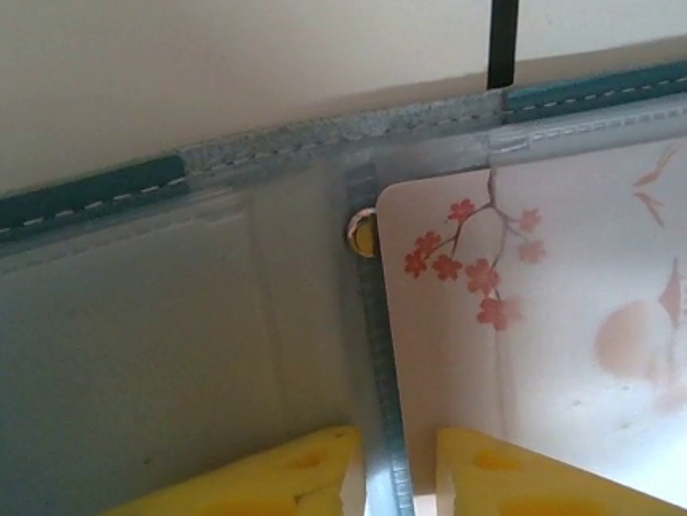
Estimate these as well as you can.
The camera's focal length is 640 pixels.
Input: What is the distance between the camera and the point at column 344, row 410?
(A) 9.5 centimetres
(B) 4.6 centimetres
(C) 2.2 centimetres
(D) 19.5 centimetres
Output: A
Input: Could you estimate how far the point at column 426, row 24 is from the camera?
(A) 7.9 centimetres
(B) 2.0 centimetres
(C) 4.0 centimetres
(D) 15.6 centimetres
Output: A
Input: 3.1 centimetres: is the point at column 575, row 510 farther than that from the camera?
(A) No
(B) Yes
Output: B
